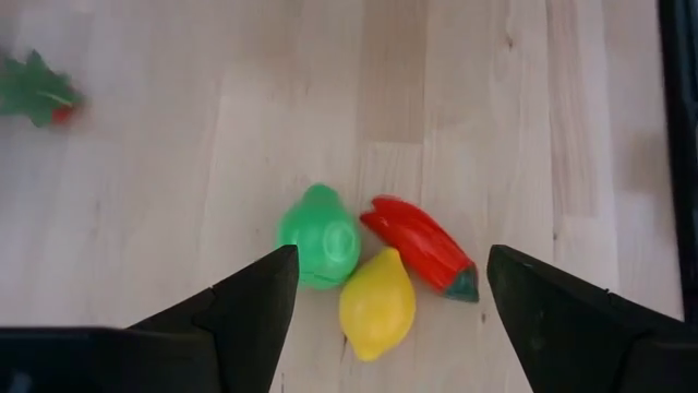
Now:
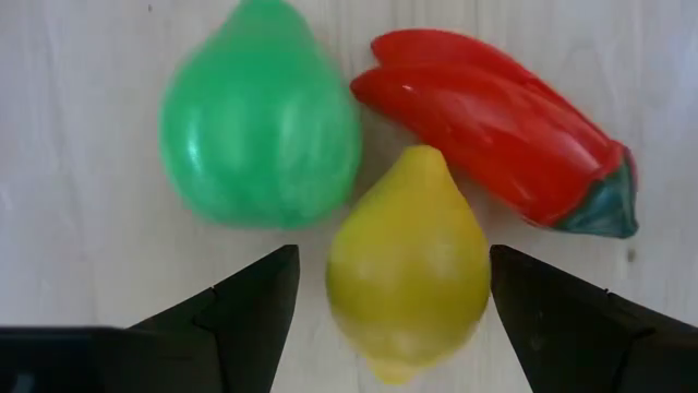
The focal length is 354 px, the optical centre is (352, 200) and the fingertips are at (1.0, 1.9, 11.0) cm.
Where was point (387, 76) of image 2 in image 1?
[378, 215]
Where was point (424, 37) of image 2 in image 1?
[395, 201]
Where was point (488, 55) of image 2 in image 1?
[421, 214]
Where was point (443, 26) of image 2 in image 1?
[403, 196]
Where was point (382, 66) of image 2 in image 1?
[375, 209]
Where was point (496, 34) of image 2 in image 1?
[428, 204]
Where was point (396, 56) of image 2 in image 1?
[383, 207]
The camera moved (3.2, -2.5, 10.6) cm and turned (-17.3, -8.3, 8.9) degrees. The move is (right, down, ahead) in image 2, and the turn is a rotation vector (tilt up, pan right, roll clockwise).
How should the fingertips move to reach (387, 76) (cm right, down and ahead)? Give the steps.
Match in image 1: (378, 215)
Lens distortion: small
With the camera's turn undone = (378, 215) rotated by (17.3, 8.3, -8.9) degrees = (426, 97)
Shift in x = 426 − 387 = 39 px
Pixels from centre = 426 − 352 = 74 px
Depth = (focal length × move right − pixels from centre × move ahead) / shift = (354 × 3.2 − 74 × 10.6) / 39 = (1132.8 − 784.4) / 39 = 348.4 / 39 = 8.9 cm
Right of the camera = (x − centre x) × depth / focal length = (387 − 352) × 8.9 / 354 = 0.9 cm
Down from the camera = (y − centre y) × depth / focal length = (76 − 200) × 8.9 / 354 = -3.1 cm
Offset = (right, down, depth) − fingertips = (0.9, -3.1, 8.9) − (1.0, 1.9, 11.0) = (-0.1, -5.0, -2.1) cm
Between the fingers? no
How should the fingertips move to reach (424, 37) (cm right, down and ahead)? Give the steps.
Match in image 1: (395, 201)
Lens distortion: small
With the camera's turn undone = (395, 201) rotated by (17.3, 8.3, -8.9) degrees = (443, 78)
Shift in y = 78 − 37 = 41 px
Pixels from centre = 78 − 200 = -122 px
Depth = (focal length × move down − pixels from centre × move ahead) / shift = (354 × (-2.5) − (-122) × 10.6) / 41 = (-885 − (-1293.2)) / 41 = 408.2 / 41 = 10.0 cm
Right of the camera = (x − centre x) × depth / focal length = (424 − 352) × 10.0 / 354 = 2.0 cm
Down from the camera = (y − centre y) × depth / focal length = (37 − 200) × 10.0 / 354 = -4.6 cm
Offset = (right, down, depth) − fingertips = (2.0, -4.6, 10.0) − (1.0, 1.9, 11.0) = (1.0, -6.5, -1.0) cm
Between the fingers? no
